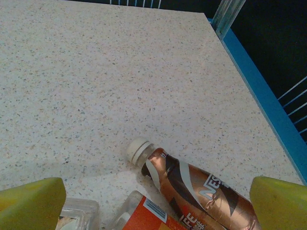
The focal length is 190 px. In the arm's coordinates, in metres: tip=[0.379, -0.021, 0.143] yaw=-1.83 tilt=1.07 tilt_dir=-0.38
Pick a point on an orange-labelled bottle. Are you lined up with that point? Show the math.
Orange-labelled bottle: at (158, 218)
Where the gripper would land if it went straight down: (137, 209)
Error right in the picture ~ 0.018 m
Error up in the picture ~ -0.006 m
Picture right, in the arm's axes = (cos(yaw), sin(yaw)) = (cos(-1.83), sin(-1.83)) = (-0.256, -0.967)
Picture up, in the arm's axes = (-sin(yaw), cos(yaw)) = (0.967, -0.256)
Move = error right * picture right + error up * picture up = 0.018 * (-0.256, -0.967) + (-0.006) * (0.967, -0.256) = (-0.010, -0.016) m
Goal = tip + move = (0.379, -0.021) + (-0.010, -0.016) = (0.369, -0.037) m
Distance to move = sqrt((-0.010)**2 + (-0.016)**2) = 0.019 m
Lined up (within 0.02 m)? 0.019 < 0.02, so yes
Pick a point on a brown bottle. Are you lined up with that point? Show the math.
Brown bottle: at (201, 186)
Where the gripper would land if it went straight down: (137, 209)
Error right in the picture ~ 0.059 m
Error up in the picture ~ 0.022 m
Picture right, in the arm's axes = (cos(yaw), sin(yaw)) = (cos(-1.83), sin(-1.83)) = (-0.256, -0.967)
Picture up, in the arm's axes = (-sin(yaw), cos(yaw)) = (0.967, -0.256)
Move = error right * picture right + error up * picture up = 0.059 * (-0.256, -0.967) + 0.022 * (0.967, -0.256) = (0.006, -0.063) m
Goal = tip + move = (0.379, -0.021) + (0.006, -0.063) = (0.385, -0.084) m
Distance to move = sqrt(0.006**2 + (-0.063)**2) = 0.063 m
Lined up (within 0.02 m)? 0.063 >= 0.02, so no
